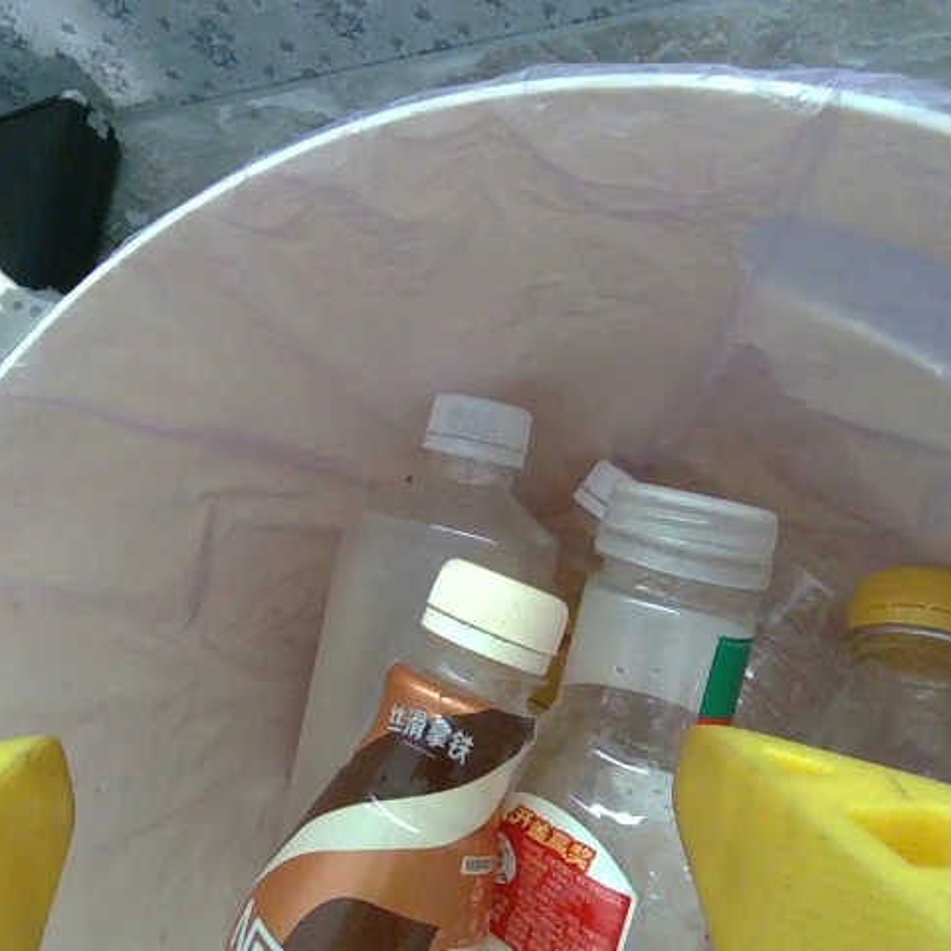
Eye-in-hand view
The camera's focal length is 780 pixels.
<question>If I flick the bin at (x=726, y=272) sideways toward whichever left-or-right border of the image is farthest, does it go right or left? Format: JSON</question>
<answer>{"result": "left"}</answer>
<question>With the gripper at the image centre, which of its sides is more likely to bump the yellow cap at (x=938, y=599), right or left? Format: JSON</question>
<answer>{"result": "right"}</answer>
